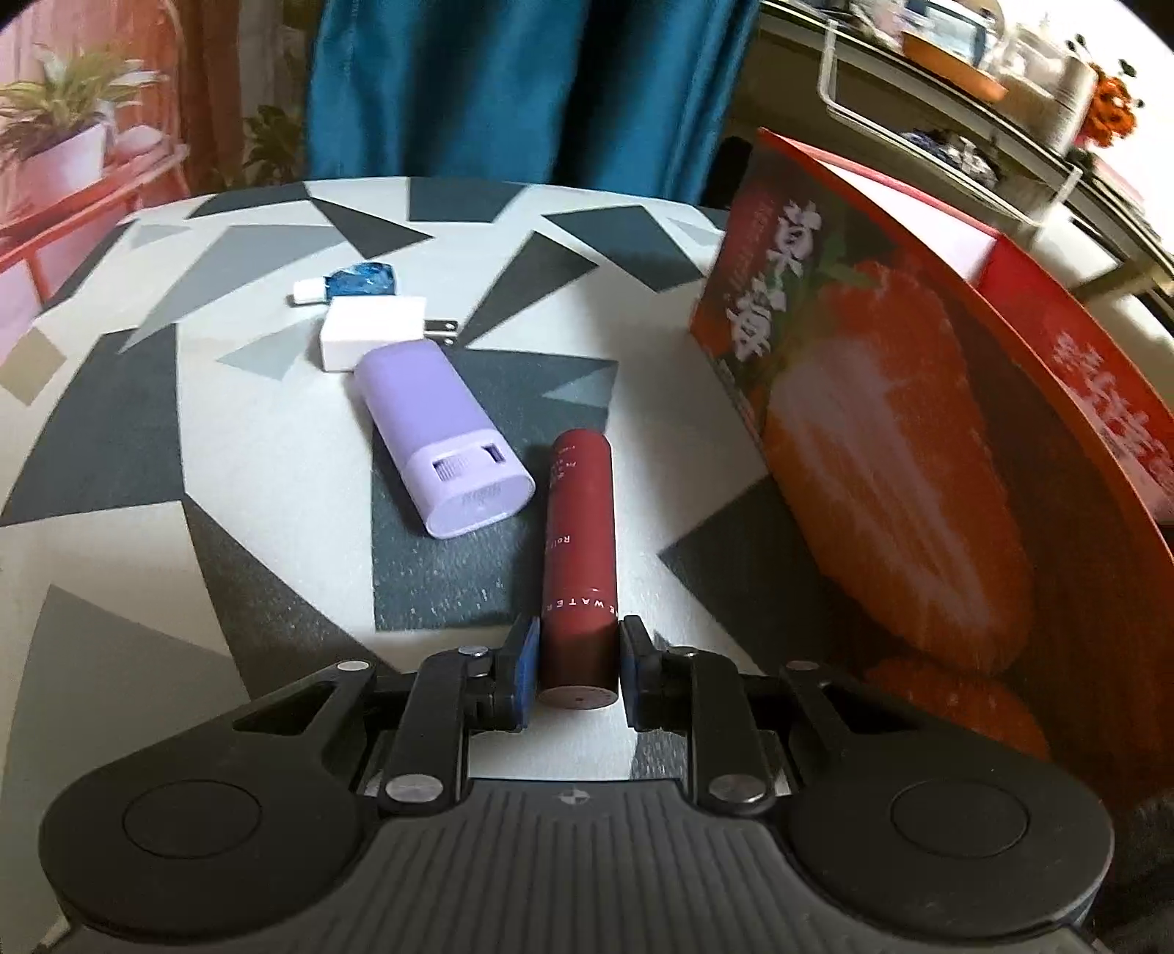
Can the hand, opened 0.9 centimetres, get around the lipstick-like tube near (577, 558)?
Nope

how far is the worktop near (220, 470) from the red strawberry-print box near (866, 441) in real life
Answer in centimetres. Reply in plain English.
A string stretched from the red strawberry-print box near (866, 441) to the worktop near (220, 470) would measure 24.6 centimetres.

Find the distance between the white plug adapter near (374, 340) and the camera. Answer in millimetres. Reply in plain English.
The white plug adapter near (374, 340) is at a depth of 220 millimetres.

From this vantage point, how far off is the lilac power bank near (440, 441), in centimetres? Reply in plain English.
Seen from the camera, the lilac power bank near (440, 441) lies at a depth of 18.6 centimetres.

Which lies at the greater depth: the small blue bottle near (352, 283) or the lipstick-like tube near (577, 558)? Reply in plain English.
Of the two, the small blue bottle near (352, 283) and the lipstick-like tube near (577, 558), the farther is the small blue bottle.

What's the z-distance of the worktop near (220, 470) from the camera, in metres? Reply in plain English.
Measured from the camera, the worktop near (220, 470) is 0.184 metres away.

